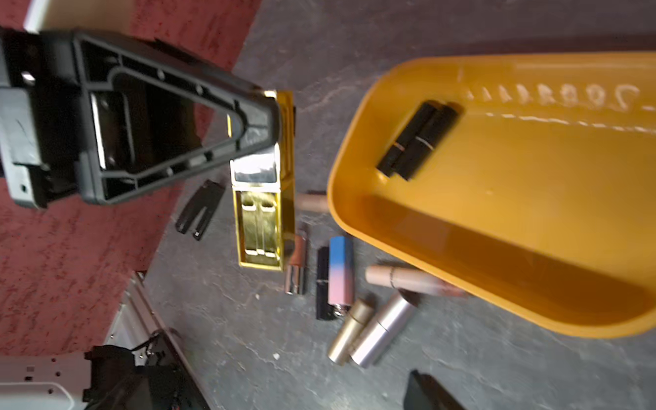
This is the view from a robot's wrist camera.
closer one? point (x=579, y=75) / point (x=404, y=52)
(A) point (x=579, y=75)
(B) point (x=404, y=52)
A
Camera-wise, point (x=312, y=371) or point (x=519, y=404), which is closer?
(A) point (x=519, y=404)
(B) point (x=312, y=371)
A
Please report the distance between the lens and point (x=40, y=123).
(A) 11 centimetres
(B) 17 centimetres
A
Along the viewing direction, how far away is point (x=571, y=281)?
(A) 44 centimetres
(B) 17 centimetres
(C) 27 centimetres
C
